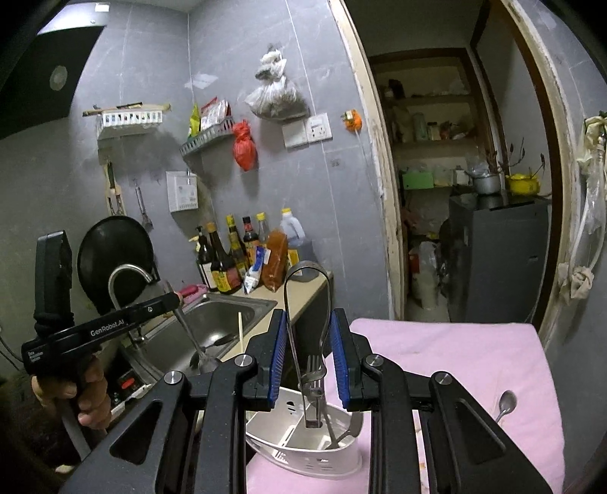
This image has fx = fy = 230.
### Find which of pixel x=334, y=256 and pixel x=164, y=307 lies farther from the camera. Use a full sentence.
In terms of distance to the camera, between pixel x=334, y=256 and pixel x=164, y=307 the larger belongs to pixel x=334, y=256.

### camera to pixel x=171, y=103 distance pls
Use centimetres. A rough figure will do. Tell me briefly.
The camera is separated from pixel x=171, y=103 by 74 cm.

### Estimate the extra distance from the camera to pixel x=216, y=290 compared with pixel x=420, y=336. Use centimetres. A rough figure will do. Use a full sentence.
Seen from the camera, pixel x=216, y=290 lies further off than pixel x=420, y=336 by about 43 cm.

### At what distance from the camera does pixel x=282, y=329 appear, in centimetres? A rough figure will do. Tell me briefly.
The depth of pixel x=282, y=329 is 10 cm.

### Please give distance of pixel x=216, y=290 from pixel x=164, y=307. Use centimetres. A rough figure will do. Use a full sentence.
In the real scene, pixel x=216, y=290 and pixel x=164, y=307 are separated by 70 cm, point to point.

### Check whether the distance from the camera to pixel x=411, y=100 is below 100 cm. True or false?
false

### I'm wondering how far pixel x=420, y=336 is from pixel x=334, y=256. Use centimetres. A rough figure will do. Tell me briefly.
The estimated distance from pixel x=420, y=336 to pixel x=334, y=256 is 45 cm.

